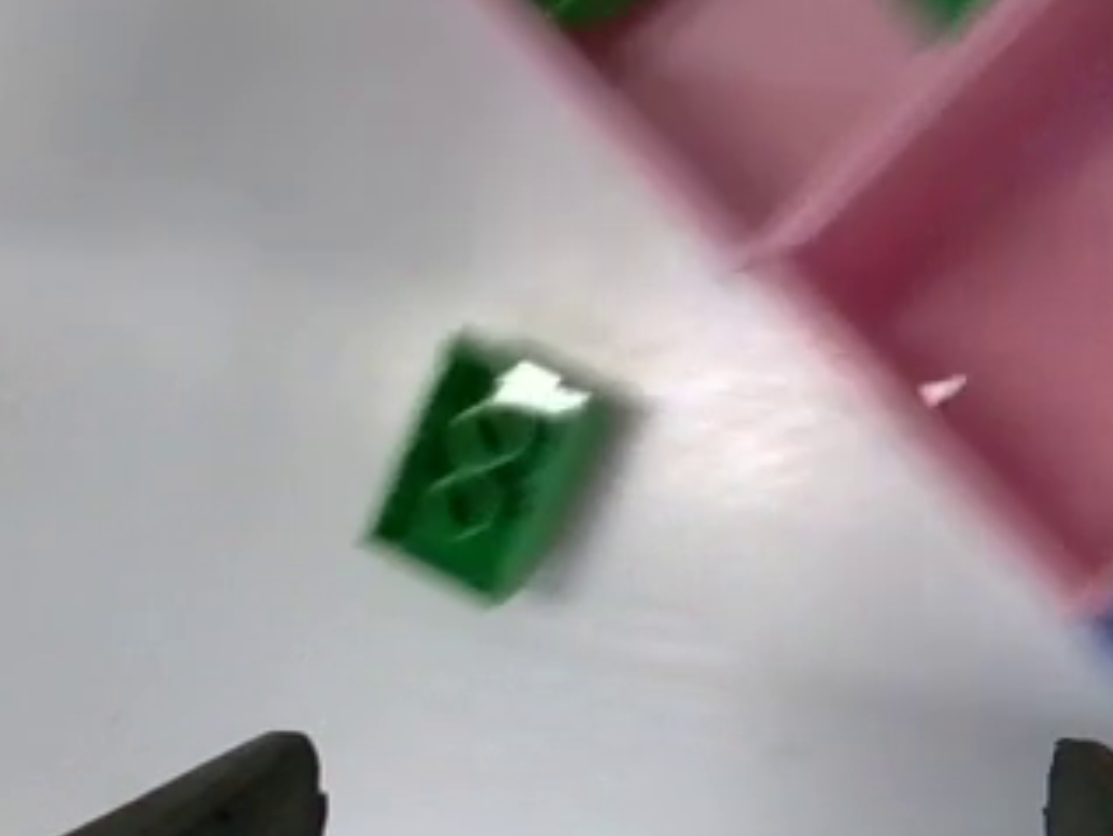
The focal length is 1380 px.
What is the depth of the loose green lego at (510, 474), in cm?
28.9
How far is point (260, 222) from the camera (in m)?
0.301
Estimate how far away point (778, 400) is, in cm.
28.1
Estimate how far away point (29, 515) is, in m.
0.319
